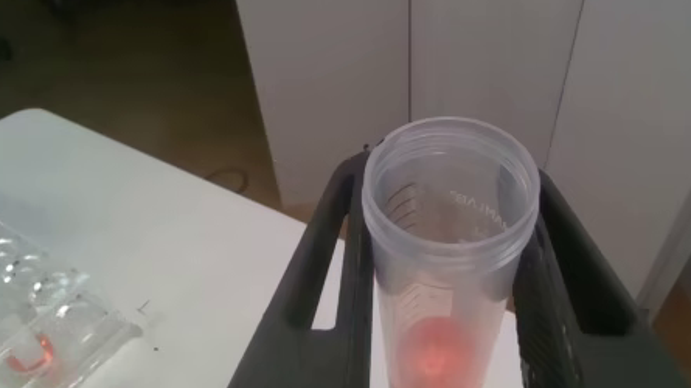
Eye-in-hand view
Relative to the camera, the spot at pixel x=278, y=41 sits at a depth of 125.4 centimeters.
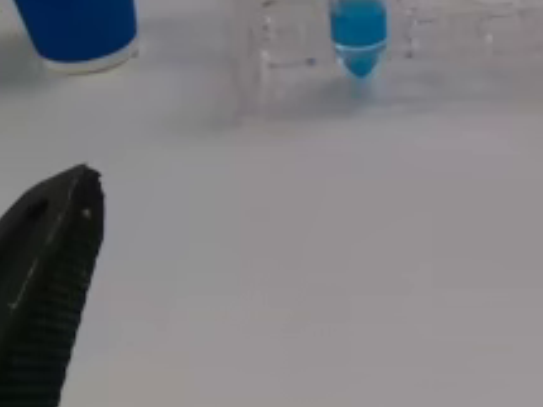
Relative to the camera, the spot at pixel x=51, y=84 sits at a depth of 47.1 centimeters.
